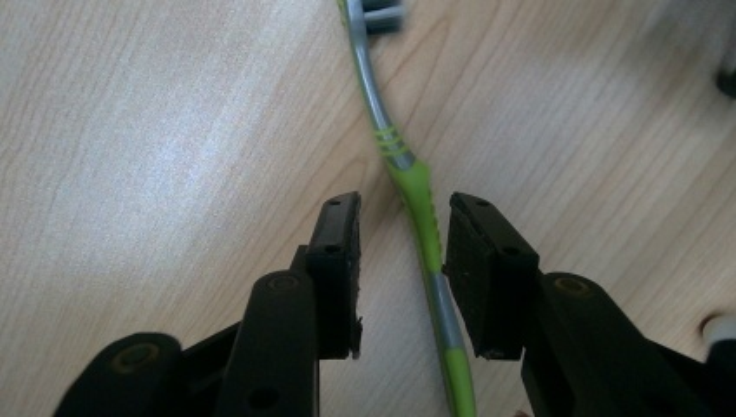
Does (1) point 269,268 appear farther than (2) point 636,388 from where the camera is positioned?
Yes

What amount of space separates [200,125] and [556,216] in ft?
0.410

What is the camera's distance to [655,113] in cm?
12.8

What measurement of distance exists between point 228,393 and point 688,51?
16.2cm

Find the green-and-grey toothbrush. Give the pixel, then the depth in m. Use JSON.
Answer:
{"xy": [419, 204], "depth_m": 0.115}

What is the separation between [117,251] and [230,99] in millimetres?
65

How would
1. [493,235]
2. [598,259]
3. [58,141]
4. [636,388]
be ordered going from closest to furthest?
[636,388] < [493,235] < [58,141] < [598,259]

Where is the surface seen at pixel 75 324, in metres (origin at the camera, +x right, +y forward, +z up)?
(-0.104, 0.134, -0.041)

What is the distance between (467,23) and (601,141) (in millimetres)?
62

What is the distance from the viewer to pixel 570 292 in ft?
0.219

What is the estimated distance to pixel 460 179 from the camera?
0.424 ft

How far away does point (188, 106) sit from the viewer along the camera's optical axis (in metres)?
0.116

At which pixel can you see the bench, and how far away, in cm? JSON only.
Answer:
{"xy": [174, 131], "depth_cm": 11.8}

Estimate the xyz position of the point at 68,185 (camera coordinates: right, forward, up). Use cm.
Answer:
(-9.6, 12.0, 0.7)

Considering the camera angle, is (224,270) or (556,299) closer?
(556,299)

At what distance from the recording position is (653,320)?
0.496 feet

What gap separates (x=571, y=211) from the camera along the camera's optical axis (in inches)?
5.32

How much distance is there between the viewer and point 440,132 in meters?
0.124

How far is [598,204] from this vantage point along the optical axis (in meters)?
0.135
